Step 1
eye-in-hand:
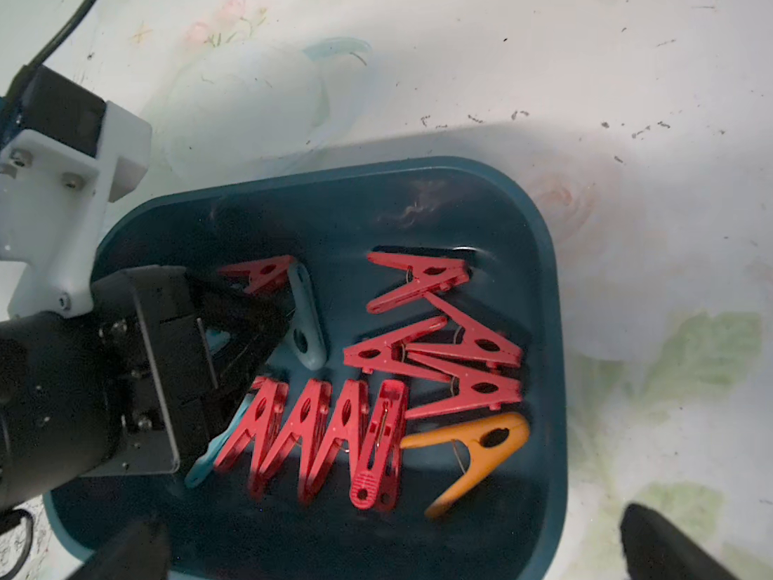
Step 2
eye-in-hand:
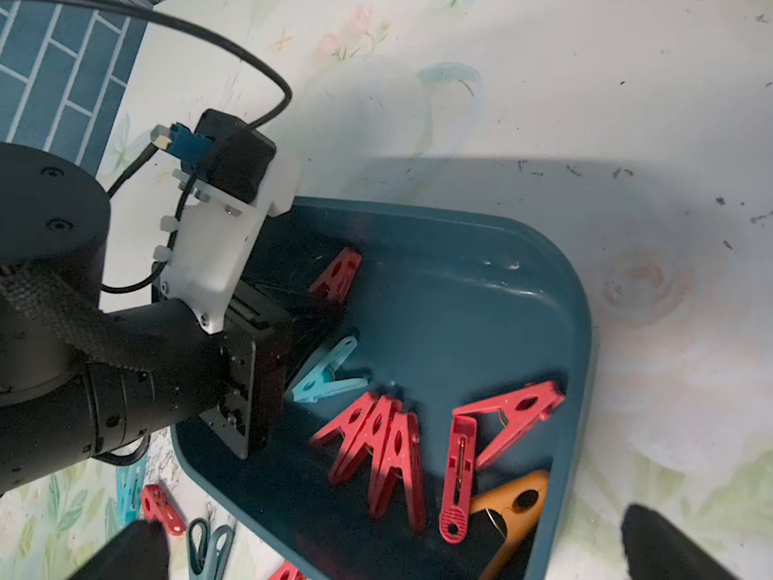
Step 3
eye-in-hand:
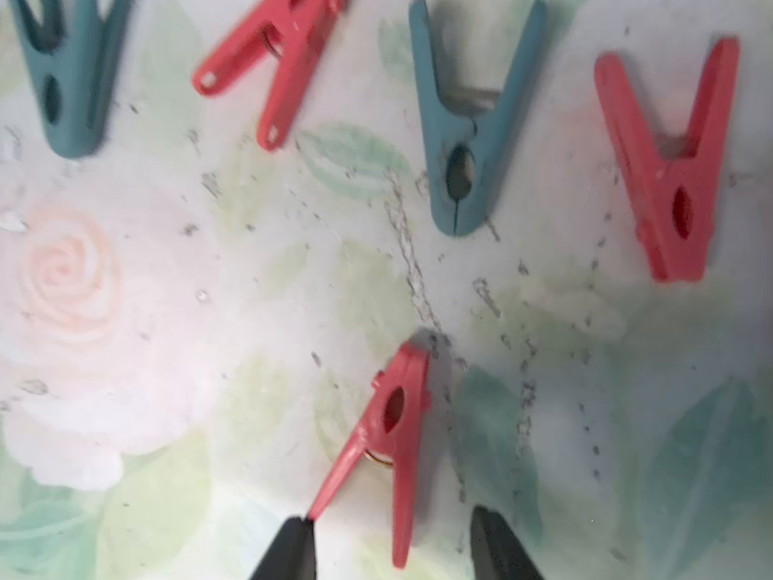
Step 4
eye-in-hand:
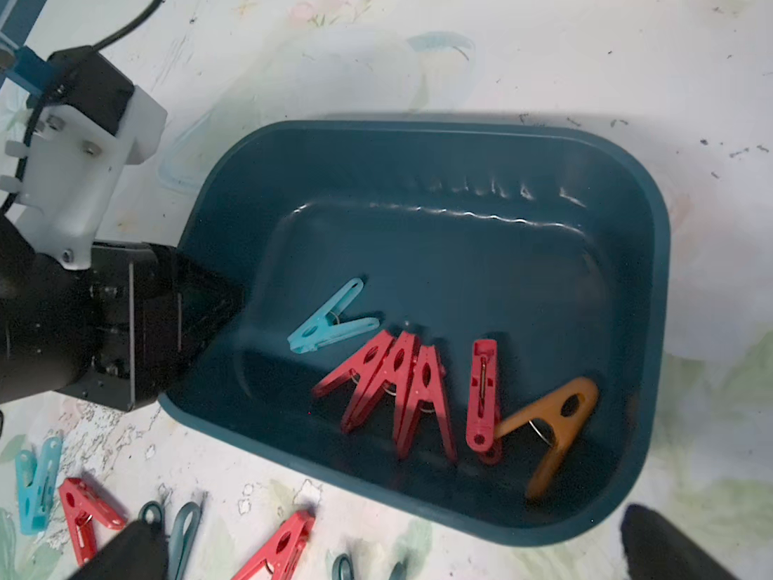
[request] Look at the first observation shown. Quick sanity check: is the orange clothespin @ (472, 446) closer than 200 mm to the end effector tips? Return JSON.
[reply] {"value": true}
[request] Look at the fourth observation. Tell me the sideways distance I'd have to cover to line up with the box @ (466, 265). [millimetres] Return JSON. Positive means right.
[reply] {"right_mm": 50}
